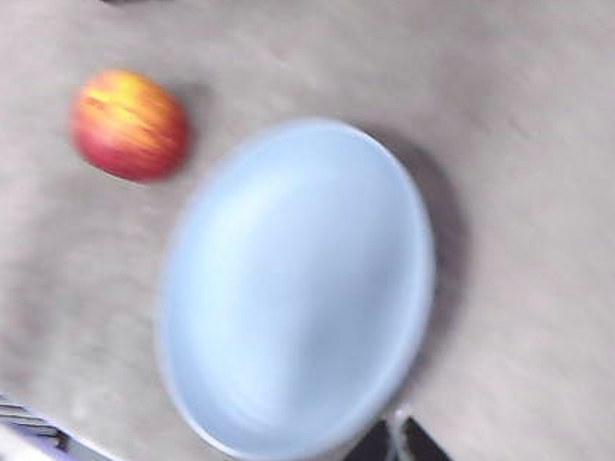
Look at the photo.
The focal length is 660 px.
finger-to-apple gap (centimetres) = 39.1
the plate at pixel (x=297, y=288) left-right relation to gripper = left
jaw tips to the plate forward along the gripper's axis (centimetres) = 27.3
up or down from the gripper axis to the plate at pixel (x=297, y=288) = down
